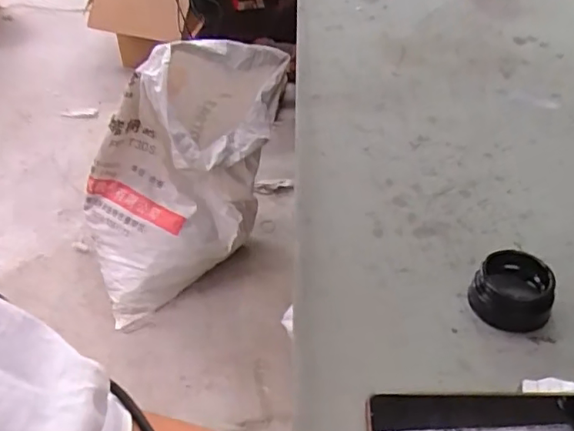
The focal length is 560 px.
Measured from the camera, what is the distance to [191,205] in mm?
1355

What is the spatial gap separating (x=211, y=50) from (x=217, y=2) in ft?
2.968

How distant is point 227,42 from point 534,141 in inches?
29.09

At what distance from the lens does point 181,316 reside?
133.5cm

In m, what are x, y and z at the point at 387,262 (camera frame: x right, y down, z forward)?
(0.091, 0.042, 0.506)

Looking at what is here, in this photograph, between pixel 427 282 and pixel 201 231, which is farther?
pixel 201 231

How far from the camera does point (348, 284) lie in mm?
487

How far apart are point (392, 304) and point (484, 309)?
7.4 cm

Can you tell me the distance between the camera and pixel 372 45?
0.832 m

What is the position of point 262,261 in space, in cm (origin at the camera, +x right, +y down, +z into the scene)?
(-6.1, 11.4, 140.2)

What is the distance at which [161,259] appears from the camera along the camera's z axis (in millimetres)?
1338

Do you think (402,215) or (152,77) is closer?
(402,215)

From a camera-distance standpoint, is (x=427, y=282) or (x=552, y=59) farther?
(x=552, y=59)

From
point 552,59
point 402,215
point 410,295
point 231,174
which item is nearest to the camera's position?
point 410,295

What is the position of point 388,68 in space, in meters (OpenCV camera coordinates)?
(0.143, -0.207, 0.793)

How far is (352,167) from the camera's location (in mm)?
639

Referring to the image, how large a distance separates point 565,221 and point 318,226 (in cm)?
23.2

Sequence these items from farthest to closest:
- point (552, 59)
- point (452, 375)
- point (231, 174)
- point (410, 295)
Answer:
point (231, 174) > point (552, 59) > point (410, 295) > point (452, 375)

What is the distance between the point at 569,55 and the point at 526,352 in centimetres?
49.1

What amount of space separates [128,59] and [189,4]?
43.7 cm

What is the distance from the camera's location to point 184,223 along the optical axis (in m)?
1.368

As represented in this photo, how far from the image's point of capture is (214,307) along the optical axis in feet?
4.405

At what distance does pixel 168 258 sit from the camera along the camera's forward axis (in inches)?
52.86
